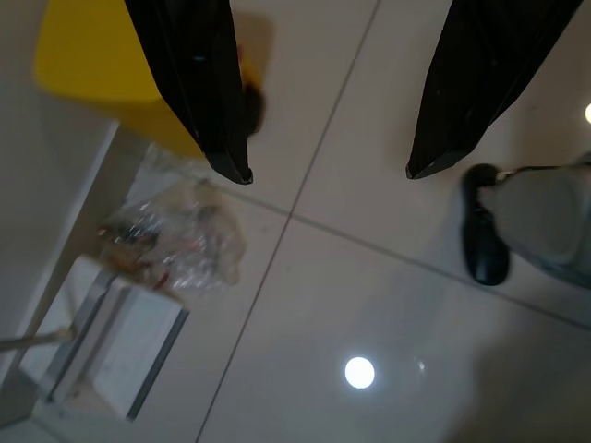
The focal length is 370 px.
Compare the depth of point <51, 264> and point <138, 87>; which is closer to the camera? point <138, 87>
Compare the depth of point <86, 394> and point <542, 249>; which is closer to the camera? point <542, 249>
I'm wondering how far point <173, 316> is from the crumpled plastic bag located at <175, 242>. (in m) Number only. 0.130
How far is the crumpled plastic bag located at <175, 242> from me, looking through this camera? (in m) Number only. 0.636
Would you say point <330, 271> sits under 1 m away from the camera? yes
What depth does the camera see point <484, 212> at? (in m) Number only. 0.562
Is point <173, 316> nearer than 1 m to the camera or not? yes
